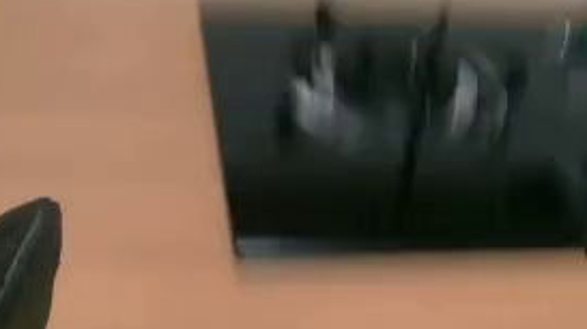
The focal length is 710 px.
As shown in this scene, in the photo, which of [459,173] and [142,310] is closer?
[142,310]

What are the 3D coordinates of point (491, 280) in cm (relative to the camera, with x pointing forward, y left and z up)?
(45.3, -12.8, -7.6)

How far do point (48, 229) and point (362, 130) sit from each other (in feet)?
1.506

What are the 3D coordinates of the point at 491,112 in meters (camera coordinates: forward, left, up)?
(0.600, -0.166, 0.042)

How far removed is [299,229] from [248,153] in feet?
0.260

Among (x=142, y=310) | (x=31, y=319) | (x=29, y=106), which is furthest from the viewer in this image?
(x=29, y=106)

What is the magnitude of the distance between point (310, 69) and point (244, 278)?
0.244 m

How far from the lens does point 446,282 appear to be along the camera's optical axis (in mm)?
444

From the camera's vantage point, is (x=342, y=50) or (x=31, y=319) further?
(x=342, y=50)

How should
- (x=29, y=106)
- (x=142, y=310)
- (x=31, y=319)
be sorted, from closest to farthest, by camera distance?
(x=31, y=319) < (x=142, y=310) < (x=29, y=106)

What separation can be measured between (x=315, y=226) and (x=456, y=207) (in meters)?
0.109

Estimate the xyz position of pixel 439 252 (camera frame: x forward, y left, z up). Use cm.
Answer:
(46.5, -9.7, -5.9)

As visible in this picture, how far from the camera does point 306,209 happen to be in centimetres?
48.0

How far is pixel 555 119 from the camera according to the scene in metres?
0.606

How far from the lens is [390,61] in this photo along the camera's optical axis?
2.071ft

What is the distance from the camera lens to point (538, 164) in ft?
1.823

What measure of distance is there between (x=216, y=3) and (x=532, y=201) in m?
0.340

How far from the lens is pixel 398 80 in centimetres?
61.2

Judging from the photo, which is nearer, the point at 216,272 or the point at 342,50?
the point at 216,272

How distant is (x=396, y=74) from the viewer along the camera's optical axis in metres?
0.619

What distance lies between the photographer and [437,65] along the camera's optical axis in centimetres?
63.9

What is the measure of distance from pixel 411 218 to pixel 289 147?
0.106 m

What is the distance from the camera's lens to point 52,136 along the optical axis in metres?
0.494
